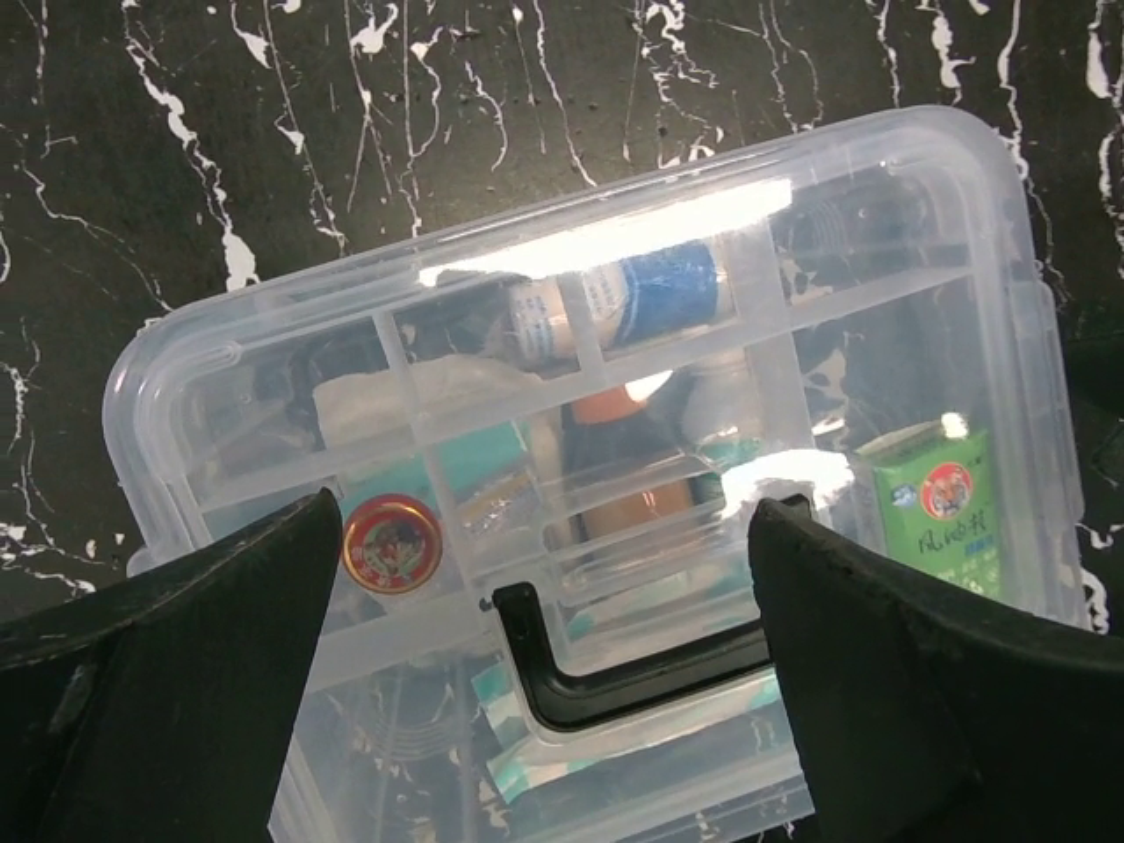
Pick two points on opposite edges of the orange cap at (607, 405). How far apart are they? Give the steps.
Actual size ≈ 1.4 cm
Opposite edges: (574, 417), (631, 398)
Size in the image = √((631 − 574)² + (417 − 398)²) = 60 px
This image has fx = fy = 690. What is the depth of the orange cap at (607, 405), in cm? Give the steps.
Depth = focal length × actual size / size in the image = 690 × 1.4 / 60 = 16.1 cm
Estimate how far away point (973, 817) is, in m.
0.071
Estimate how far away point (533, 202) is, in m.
0.273
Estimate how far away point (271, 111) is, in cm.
25.4
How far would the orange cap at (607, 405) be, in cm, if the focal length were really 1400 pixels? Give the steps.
Depth = focal length × actual size / size in the image = 1400 × 1.4 / 60 = 32.7 cm
